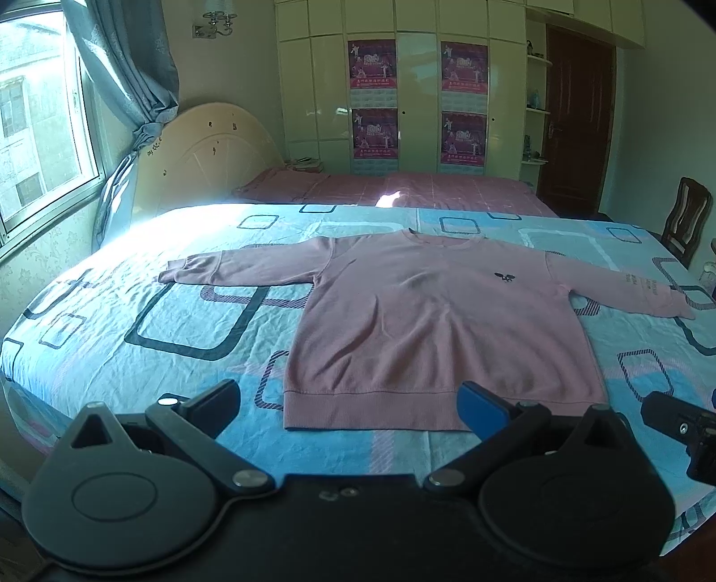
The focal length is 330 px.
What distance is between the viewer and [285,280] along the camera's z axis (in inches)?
25.77

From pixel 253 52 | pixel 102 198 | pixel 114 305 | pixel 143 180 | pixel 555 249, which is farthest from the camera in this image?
pixel 253 52

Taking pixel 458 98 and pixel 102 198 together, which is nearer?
pixel 102 198

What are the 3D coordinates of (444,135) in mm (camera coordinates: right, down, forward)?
(789, -1406, 2452)

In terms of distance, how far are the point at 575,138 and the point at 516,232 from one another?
115.79 inches

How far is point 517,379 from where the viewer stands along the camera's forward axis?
1.341ft

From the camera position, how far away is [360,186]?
2093mm

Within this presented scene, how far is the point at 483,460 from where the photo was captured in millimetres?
66

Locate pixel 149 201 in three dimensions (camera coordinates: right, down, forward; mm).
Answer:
(-877, -448, 1222)

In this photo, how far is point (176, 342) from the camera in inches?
20.05

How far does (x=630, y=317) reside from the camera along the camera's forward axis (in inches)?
19.24

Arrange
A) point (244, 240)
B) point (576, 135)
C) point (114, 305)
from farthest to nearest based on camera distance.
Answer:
point (576, 135) > point (244, 240) > point (114, 305)

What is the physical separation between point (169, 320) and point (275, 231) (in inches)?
16.06

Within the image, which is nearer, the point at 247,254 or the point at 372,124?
the point at 247,254

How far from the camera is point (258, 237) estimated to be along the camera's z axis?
843 millimetres

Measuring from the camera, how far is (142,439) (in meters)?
0.080

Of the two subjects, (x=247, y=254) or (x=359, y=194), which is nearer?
(x=247, y=254)

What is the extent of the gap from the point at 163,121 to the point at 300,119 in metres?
1.707

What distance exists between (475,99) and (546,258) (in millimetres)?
2261

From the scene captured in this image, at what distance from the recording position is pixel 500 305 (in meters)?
0.554

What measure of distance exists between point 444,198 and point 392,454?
1.626 m

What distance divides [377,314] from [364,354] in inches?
3.91

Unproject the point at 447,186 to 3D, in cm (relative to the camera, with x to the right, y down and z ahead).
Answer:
(59.5, -71.6, 189.4)
